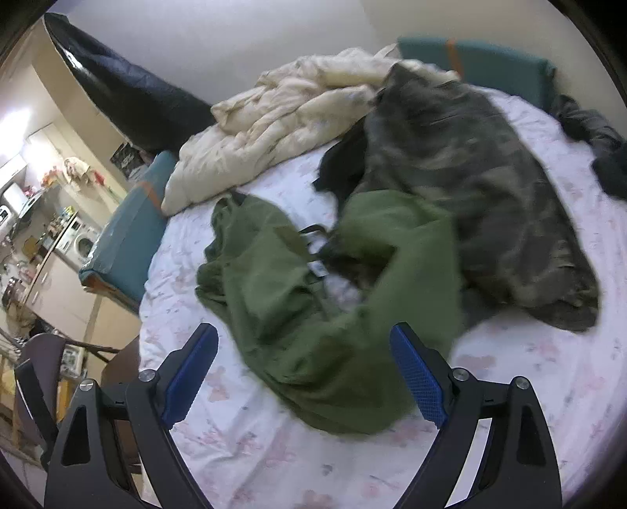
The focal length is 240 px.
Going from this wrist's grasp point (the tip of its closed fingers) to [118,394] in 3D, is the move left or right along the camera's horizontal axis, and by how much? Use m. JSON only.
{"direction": "left", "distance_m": 0.067}

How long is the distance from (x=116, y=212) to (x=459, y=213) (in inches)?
34.90

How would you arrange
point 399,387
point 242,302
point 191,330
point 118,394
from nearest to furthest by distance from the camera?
point 118,394 → point 399,387 → point 242,302 → point 191,330

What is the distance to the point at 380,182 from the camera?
1.043 ft

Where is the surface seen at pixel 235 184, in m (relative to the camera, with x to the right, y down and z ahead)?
(-0.226, -0.250, 0.744)

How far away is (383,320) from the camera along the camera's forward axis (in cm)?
18.2

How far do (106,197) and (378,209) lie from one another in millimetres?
3526

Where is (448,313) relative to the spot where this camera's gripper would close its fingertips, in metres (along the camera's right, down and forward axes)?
(0.126, 0.010, 0.053)

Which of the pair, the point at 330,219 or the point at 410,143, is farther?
the point at 330,219

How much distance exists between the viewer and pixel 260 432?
276 mm

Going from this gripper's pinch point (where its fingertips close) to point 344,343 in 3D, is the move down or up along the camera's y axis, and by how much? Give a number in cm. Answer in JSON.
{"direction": "down", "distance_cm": 3.2}

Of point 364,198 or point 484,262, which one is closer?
point 484,262

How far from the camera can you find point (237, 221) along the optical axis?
0.451 metres

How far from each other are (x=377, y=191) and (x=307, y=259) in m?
0.156

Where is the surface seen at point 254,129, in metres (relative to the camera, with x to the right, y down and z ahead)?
(-0.171, -0.450, 0.731)

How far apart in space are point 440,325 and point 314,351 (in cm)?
11.5

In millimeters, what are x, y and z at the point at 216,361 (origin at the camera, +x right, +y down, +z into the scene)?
(-158, 180, 384)

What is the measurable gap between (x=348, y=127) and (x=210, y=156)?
1.478 feet

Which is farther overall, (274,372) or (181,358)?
(274,372)

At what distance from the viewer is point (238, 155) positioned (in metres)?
0.676

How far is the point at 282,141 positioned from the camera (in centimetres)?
71.5

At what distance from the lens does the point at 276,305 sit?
31.3 cm

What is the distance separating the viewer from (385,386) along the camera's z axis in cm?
19.2

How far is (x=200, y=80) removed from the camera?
1.073 meters

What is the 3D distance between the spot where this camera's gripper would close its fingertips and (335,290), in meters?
0.256

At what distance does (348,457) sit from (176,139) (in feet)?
4.417

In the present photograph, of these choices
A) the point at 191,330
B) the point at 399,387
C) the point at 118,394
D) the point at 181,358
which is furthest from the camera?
the point at 191,330
